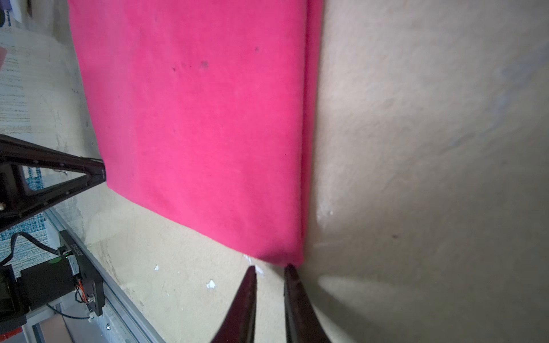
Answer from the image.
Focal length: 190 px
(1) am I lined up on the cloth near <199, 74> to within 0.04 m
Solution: Nope.
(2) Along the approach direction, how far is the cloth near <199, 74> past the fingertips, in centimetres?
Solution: 3.7 cm.
